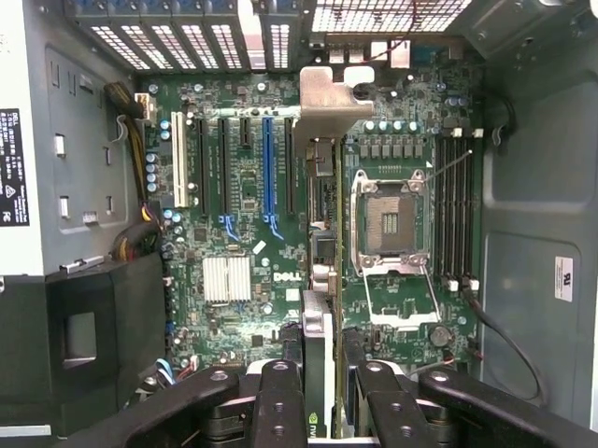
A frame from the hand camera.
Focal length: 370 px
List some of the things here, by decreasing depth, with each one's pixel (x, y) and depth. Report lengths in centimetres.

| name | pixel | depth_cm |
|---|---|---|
| black cable | [490, 370] | 34.9 |
| silver heatsink | [226, 280] | 34.9 |
| green motherboard | [227, 177] | 34.5 |
| black cable | [511, 126] | 31.4 |
| black cable | [143, 238] | 29.0 |
| black cable | [122, 99] | 27.4 |
| black cable | [542, 393] | 27.2 |

